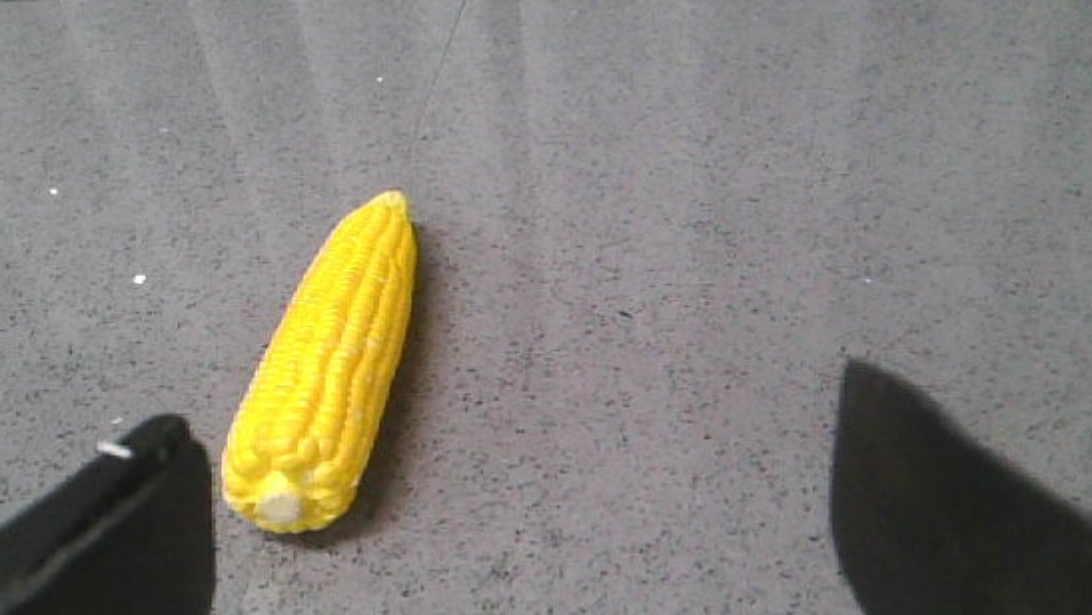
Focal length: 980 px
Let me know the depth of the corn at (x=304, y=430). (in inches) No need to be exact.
13
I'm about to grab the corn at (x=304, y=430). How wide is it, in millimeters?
45
